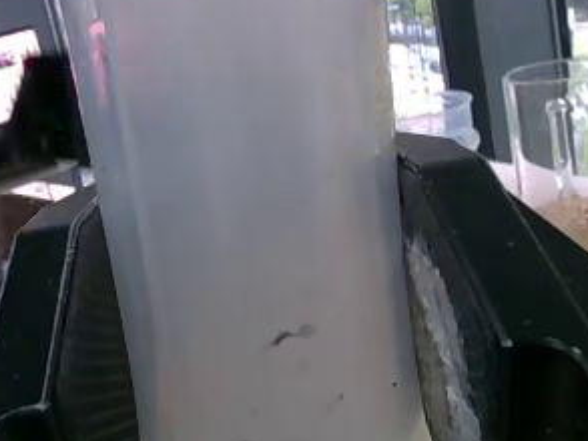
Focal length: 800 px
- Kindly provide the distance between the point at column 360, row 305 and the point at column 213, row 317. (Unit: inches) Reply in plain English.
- The real-world distance between the point at column 360, row 305 and the point at column 213, row 317 is approximately 0.6 inches.
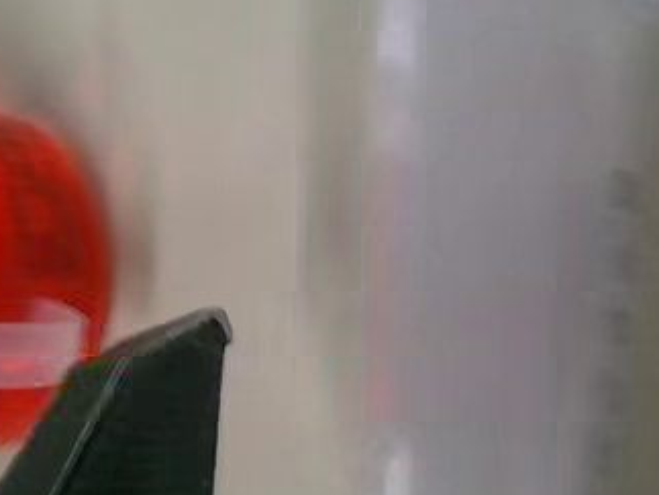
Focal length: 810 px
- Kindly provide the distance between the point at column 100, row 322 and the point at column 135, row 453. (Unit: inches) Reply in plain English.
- The real-world distance between the point at column 100, row 322 and the point at column 135, row 453 is approximately 4.6 inches.
